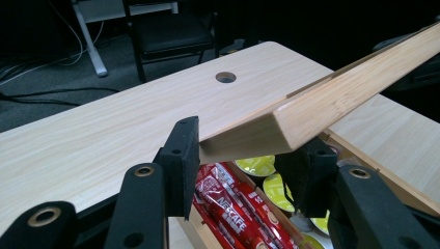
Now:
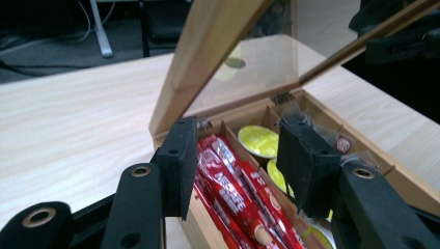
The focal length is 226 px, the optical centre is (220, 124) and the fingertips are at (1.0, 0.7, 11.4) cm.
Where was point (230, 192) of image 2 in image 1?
[232, 215]
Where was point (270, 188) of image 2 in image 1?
[267, 205]
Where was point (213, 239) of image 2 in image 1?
out of view
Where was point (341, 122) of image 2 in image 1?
[328, 133]
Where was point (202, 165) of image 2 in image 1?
[205, 191]
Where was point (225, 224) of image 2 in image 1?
[230, 243]
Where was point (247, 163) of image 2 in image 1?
[245, 183]
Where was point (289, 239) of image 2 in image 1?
out of view
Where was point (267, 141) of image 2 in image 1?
[261, 160]
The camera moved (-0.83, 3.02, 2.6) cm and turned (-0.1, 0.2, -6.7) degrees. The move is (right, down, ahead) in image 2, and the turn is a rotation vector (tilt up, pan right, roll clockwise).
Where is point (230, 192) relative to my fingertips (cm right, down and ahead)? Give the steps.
In image 1: (232, 215)
Lens distortion: small
With the camera's turn undone = (232, 215) rotated by (0.1, -0.2, 6.7) degrees = (221, 215)
Shift in y = 215 − 192 = 23 px
Pixels from centre = 215 − 124 = 91 px
Depth = (focal length × move down − pixels from centre × move ahead) / shift = (226 × 3.02 − 91 × 2.6) / 23 = (682.52 − 236.6) / 23 = 445.92 / 23 = 19.4 cm
Right of the camera = (x − centre x) × depth / focal length = (230 − 220) × 19.4 / 226 = 0.9 cm
Down from the camera = (y − centre y) × depth / focal length = (192 − 124) × 19.4 / 226 = 5.8 cm
From the fingertips = (right, down, depth) − fingertips = (0.9, 5.8, 19.4) − (1.0, 0.7, 11.4) = (-0.1, 5.1, 8.0) cm
Between the fingers? no
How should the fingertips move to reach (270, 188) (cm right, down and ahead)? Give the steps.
In image 1: (267, 205)
Lens distortion: small
With the camera's turn undone = (267, 205) rotated by (0.1, -0.2, 6.7) degrees = (256, 209)
Shift in y = 209 − 188 = 21 px
Pixels from centre = 209 − 124 = 85 px
Depth = (focal length × move down − pixels from centre × move ahead) / shift = (226 × 3.02 − 85 × 2.6) / 21 = (682.52 − 221) / 21 = 461.52 / 21 = 22.0 cm
Right of the camera = (x − centre x) × depth / focal length = (270 − 220) × 22.0 / 226 = 4.9 cm
Down from the camera = (y − centre y) × depth / focal length = (188 − 124) × 22.0 / 226 = 6.2 cm
From the fingertips = (right, down, depth) − fingertips = (4.9, 6.2, 22.0) − (1.0, 0.7, 11.4) = (3.9, 5.5, 10.6) cm
Between the fingers? no
